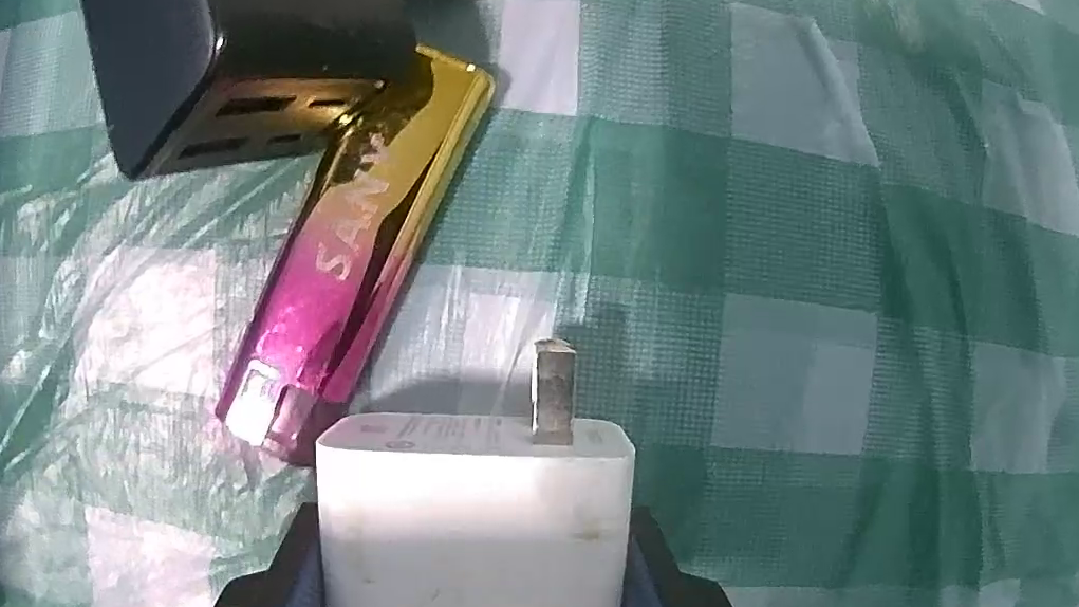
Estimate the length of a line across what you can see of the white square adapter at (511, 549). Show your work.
True size ≈ 4.9 cm
Edges: (321, 549), (627, 549)
Apparent size = 627 - 321 = 306 px
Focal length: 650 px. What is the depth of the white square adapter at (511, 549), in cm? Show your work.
Distance = focal length · true size / apparent size = 650 · 4.9 / 306 = 10.4 cm
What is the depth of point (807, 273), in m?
0.12
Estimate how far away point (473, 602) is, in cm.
9.9
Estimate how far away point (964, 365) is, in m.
0.11
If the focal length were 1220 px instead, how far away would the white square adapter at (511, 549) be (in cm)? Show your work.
Distance = focal length · true size / apparent size = 1220 · 4.9 / 306 = 19.5 cm
